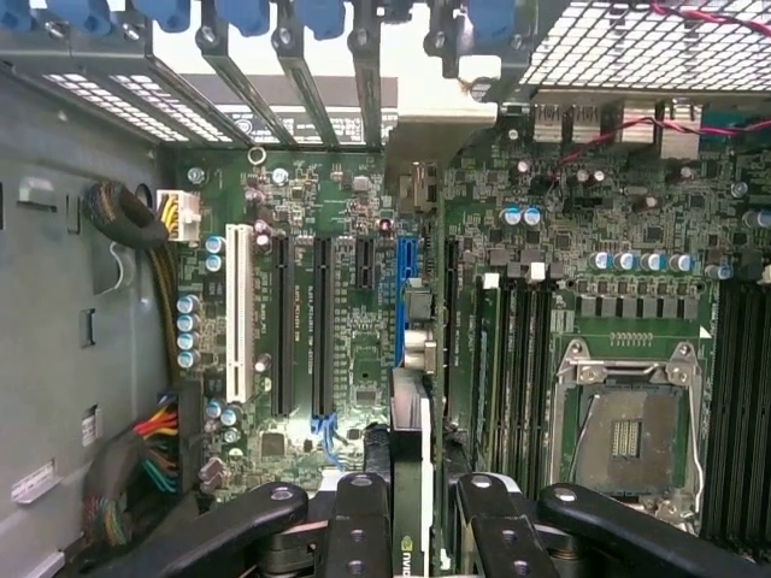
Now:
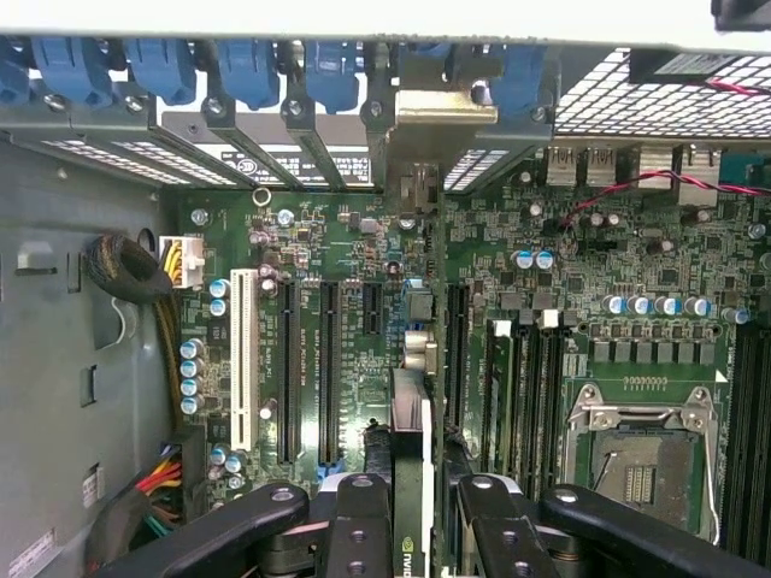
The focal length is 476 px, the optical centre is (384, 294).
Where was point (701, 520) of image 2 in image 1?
[686, 473]
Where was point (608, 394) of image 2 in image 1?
[595, 349]
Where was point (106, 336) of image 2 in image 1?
[105, 282]
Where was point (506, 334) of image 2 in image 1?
[494, 285]
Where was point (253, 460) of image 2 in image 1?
[248, 415]
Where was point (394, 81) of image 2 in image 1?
[379, 11]
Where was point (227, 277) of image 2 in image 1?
[222, 234]
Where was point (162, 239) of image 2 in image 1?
[159, 192]
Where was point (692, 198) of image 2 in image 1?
[673, 150]
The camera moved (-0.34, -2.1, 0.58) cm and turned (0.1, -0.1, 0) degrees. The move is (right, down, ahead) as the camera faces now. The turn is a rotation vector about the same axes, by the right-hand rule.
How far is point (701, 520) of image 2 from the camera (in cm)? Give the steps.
Same point in image 1: (686, 473)
Lens distortion: small
Corrected for the turn = (686, 473) rotated by (-0.1, 0.1, 0) degrees = (687, 474)
Disparity in y = 474 − 520 = -46 px
Pixels from centre = 474 − 294 = 180 px
Depth = (focal length × move down − pixels from centre × move ahead) / disparity = (476 × (-2.1) − 180 × 0.58) / (-46) = (-999.6 − 104.4) / (-46) = -1104 / (-46) = 24.0 cm
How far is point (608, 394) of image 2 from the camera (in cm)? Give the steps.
Same point in image 1: (595, 349)
Lens distortion: small
Corrected for the turn = (595, 349) rotated by (-0.1, 0.1, 0) degrees = (596, 350)
Disparity in y = 350 − 394 = -44 px
Pixels from centre = 350 − 294 = 56 px
Depth = (focal length × move down − pixels from centre × move ahead) / disparity = (476 × (-2.1) − 56 × 0.58) / (-44) = (-999.6 − 32.48) / (-44) = -1032.08 / (-44) = 23.5 cm
